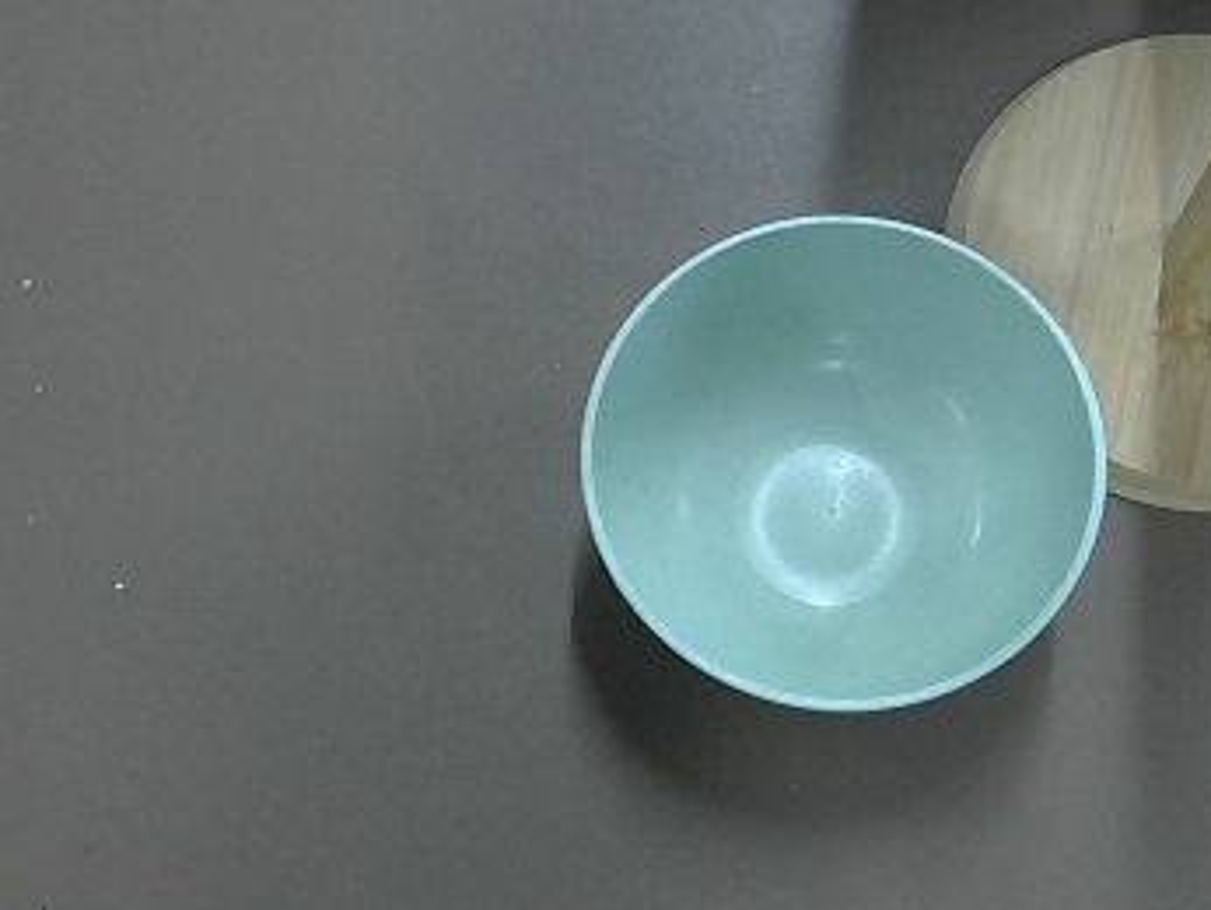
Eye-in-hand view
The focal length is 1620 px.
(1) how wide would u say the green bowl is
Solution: 13.4 cm.
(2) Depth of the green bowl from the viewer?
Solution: 46.5 cm.
